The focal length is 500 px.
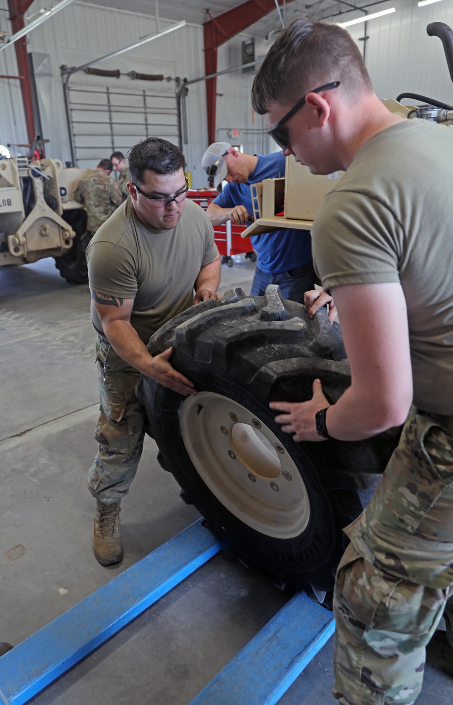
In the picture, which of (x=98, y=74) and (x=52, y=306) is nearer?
(x=52, y=306)

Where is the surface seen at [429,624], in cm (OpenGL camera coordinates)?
(47, -62, -115)

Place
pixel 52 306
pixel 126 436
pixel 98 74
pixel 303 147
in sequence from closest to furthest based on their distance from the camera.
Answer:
pixel 303 147
pixel 126 436
pixel 52 306
pixel 98 74

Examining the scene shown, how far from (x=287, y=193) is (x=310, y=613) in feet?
6.33

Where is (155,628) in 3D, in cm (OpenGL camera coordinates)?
(-26, -101, -185)

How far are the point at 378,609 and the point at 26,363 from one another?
3.81 m

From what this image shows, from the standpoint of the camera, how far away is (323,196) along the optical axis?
8.09 ft

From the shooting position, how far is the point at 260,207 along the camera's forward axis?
2.89 metres

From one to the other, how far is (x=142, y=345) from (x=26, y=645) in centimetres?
109

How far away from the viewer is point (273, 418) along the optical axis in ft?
5.00

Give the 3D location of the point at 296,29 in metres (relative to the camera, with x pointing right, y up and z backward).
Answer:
(0.14, 0.64, -1.00)

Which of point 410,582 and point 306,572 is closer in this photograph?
point 410,582

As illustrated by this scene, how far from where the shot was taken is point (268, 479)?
6.40 feet

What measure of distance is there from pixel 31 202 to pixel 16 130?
617 cm

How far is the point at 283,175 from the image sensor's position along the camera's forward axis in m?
3.21

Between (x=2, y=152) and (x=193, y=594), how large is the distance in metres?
6.38

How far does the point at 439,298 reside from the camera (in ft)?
3.18

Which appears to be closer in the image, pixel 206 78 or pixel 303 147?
pixel 303 147

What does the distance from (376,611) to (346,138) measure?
1.03 meters

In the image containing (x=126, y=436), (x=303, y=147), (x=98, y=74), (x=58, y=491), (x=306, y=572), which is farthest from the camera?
(x=98, y=74)

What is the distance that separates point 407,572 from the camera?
3.65 ft

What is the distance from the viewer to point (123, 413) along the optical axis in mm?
2123

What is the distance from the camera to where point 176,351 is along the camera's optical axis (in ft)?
5.74
